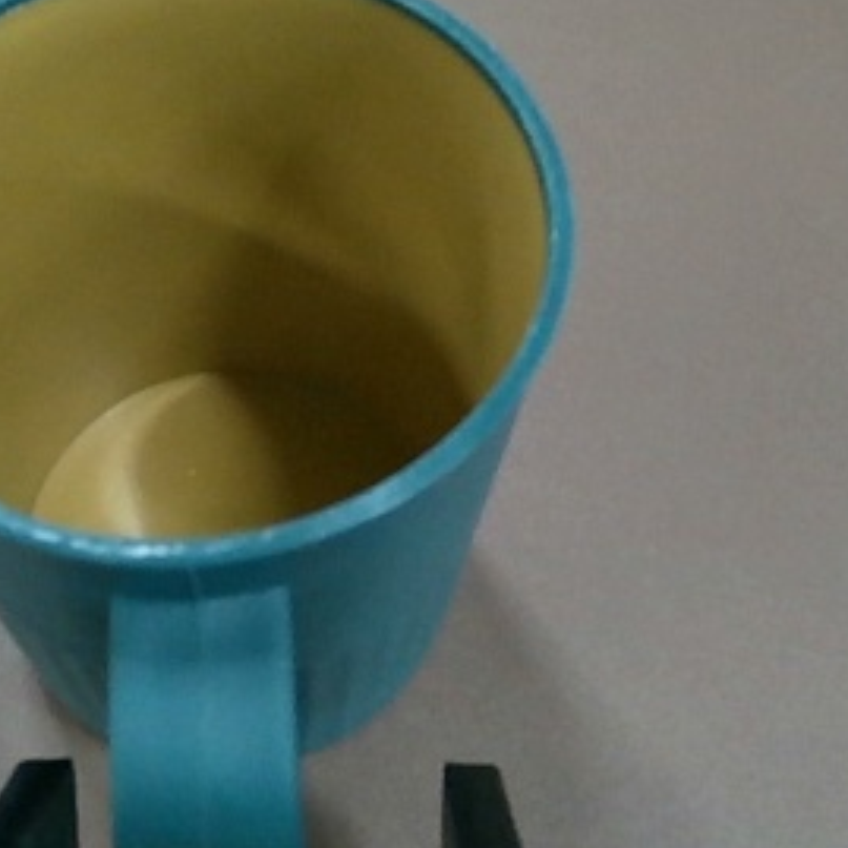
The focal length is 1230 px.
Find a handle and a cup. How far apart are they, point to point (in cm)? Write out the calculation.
Handle: pixel (206, 720), depth ≈ 11.6 cm
Cup: pixel (190, 238), depth ≈ 19.3 cm
Gap in the image plane ≈ 5.8 cm
Depth gap = 19.3 - 11.6 = 7.7 cm
Total distance = √(gap in the image plane² + depth gap²) = √(5.8² + 7.7²) = 9.6 cm
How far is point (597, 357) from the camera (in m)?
0.240
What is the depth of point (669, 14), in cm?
28.9
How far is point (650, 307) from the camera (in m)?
0.246
